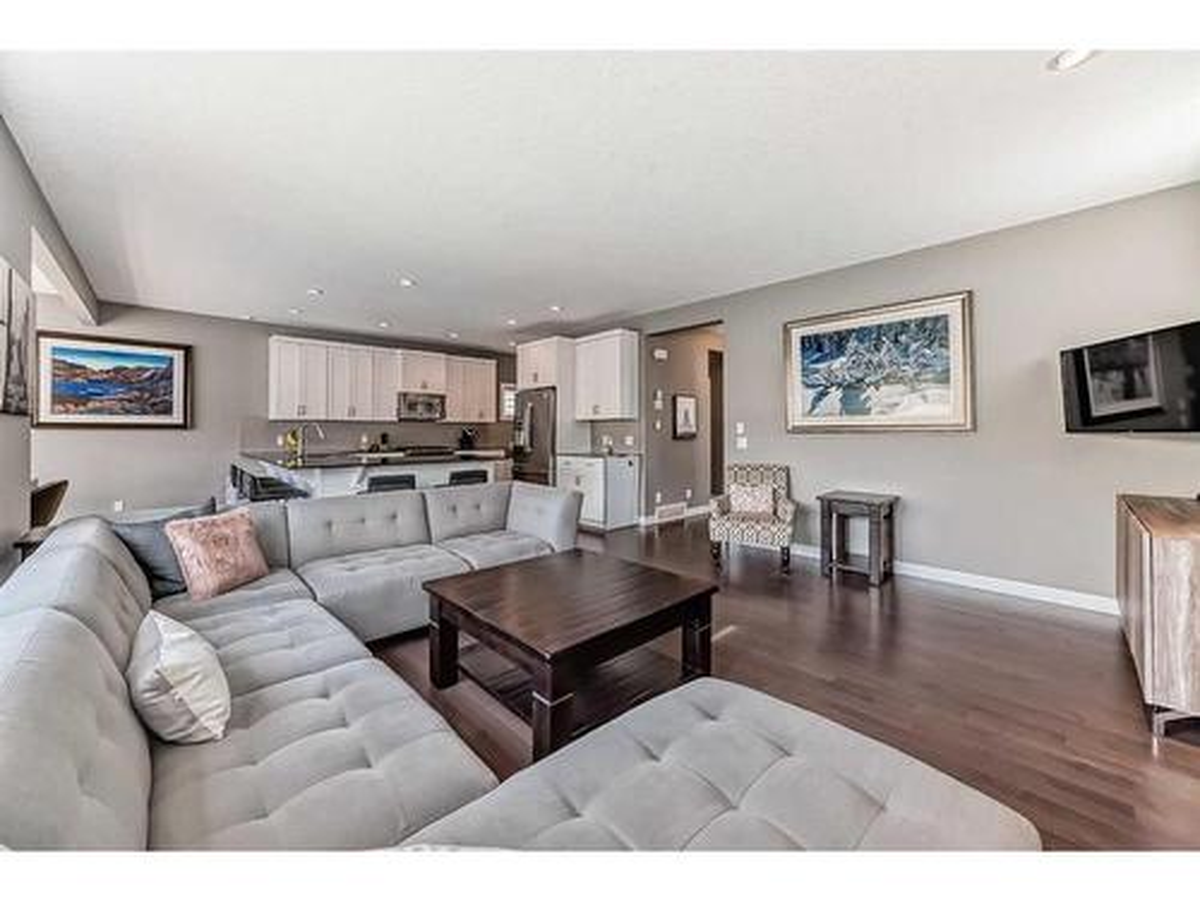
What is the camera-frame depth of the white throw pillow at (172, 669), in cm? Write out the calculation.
Edge pixels: (166, 615), (167, 743)
Actual span across the line of sight ≈ 31.9 cm
Span in the image = √((167 − 166)² + (743 − 615)²) = 128 px
Focal length ≈ 490 px
Distance from the camera = focal length × actual span / span in the image = 490 × 31.9 / 128 = 122.1 cm
